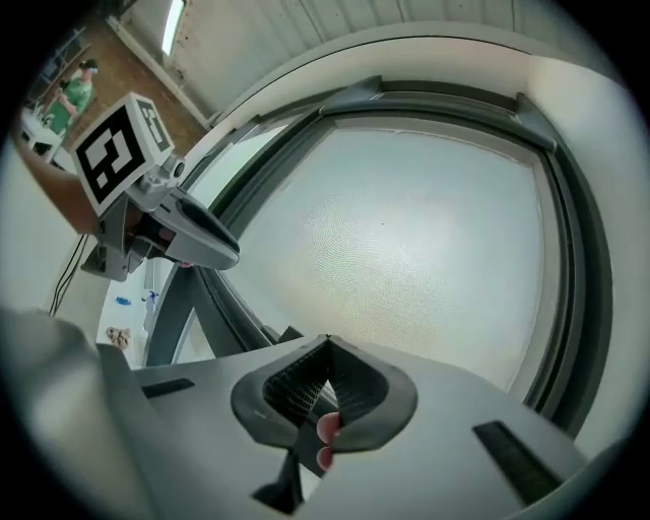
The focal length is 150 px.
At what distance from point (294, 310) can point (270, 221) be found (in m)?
0.28

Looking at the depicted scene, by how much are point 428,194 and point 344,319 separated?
12.87 inches

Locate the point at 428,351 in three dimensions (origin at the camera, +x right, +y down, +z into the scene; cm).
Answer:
(15.8, 14.4, 19.6)

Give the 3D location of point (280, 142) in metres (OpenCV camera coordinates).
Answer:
(-0.174, -0.435, 0.466)

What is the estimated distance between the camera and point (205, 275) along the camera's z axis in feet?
1.22

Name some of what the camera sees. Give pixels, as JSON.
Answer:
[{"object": "screen mesh", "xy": [406, 234]}]

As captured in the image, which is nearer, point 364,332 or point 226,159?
point 364,332

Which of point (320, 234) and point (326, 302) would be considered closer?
point (326, 302)

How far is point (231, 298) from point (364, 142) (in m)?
0.62

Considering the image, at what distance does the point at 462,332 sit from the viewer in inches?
7.30

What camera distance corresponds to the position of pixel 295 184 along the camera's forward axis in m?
0.48

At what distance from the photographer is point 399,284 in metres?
0.25

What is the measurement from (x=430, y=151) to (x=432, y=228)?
0.28 m

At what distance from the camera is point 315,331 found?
0.27 metres

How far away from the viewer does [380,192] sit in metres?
0.35

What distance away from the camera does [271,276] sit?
36.2 cm

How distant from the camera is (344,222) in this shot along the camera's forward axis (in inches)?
13.68

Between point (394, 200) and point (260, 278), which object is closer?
point (394, 200)
